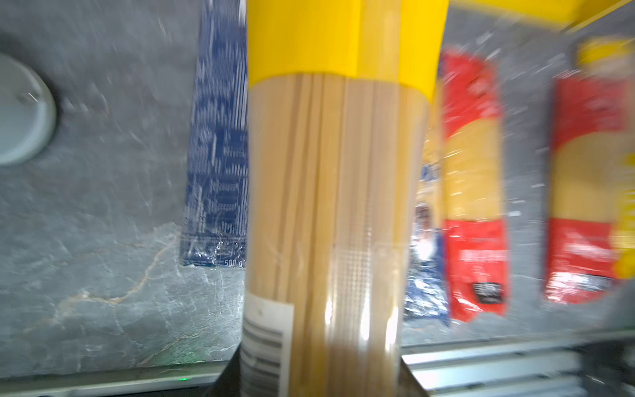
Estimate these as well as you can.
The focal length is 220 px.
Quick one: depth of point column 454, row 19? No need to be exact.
It's 29 centimeters away.
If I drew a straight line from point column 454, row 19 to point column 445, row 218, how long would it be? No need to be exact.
approx 25 centimeters
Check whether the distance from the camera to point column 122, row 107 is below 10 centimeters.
no
